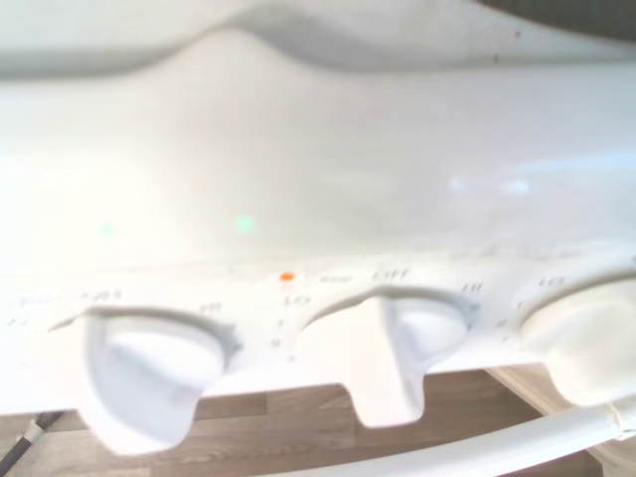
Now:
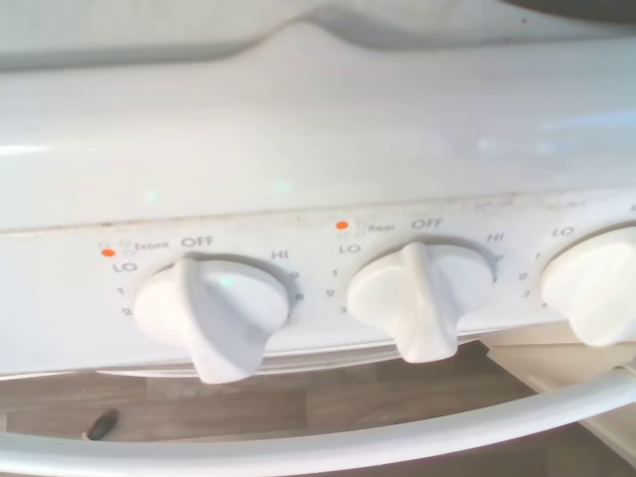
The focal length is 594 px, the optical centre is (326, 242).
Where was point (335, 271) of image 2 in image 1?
[281, 322]
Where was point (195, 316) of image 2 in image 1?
[99, 389]
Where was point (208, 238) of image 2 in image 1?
[116, 292]
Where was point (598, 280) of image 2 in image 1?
[587, 336]
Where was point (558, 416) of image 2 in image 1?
[530, 455]
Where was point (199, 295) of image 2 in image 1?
[105, 362]
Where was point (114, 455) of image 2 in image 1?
out of view
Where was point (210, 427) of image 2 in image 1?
hidden
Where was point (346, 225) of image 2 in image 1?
[292, 276]
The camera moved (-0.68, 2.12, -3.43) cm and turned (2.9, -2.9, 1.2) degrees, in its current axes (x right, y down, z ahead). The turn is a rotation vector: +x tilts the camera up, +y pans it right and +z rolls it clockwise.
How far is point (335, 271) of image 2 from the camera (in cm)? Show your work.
In image 1: (281, 322)
Lens distortion: small
Without the rotation = (281, 322) rotated by (-2.9, 2.9, -1.2) degrees = (313, 353)
Parallax in y = 353 - 271 = 82 px
Pixels from centre = 353 - 242 = 111 px
Depth = (focal length * move down - pixels from centre * move ahead) / parallax = (594 * 2.12 - 111 * (-3.43)) / 82 = (1259.28 - (-380.73)) / 82 = 1640.01 / 82 = 20.0 cm
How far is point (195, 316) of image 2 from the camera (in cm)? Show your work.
In image 1: (99, 389)
Lens distortion: small
Without the rotation = (99, 389) rotated by (-2.9, 2.9, -1.2) degrees = (133, 423)
Parallax in y = 423 - 316 = 107 px
Pixels from centre = 423 - 242 = 181 px
Depth = (focal length * move down - pixels from centre * move ahead) / parallax = (594 * 2.12 - 181 * (-3.43)) / 107 = (1259.28 - (-620.83)) / 107 = 1880.11 / 107 = 17.6 cm
